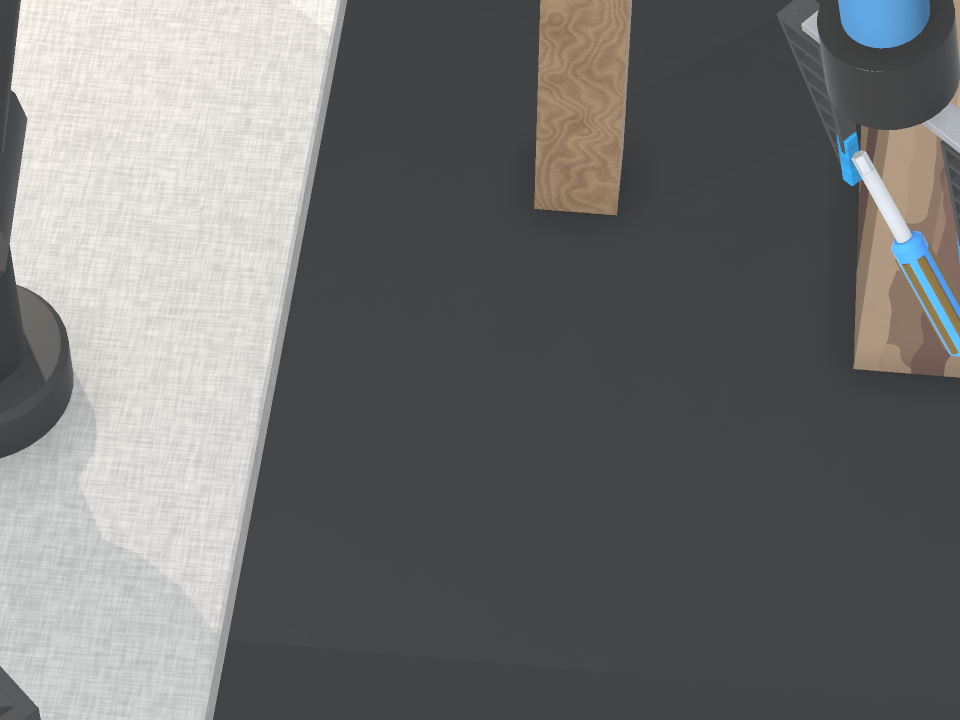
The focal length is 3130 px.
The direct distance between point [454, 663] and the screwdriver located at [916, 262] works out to 1.07 metres.
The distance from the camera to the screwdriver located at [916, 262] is 1.62 metres.
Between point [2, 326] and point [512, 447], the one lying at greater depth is point [512, 447].
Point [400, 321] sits 2.86 metres from the camera.
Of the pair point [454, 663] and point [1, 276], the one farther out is point [454, 663].
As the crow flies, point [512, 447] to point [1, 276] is 1.19 metres.
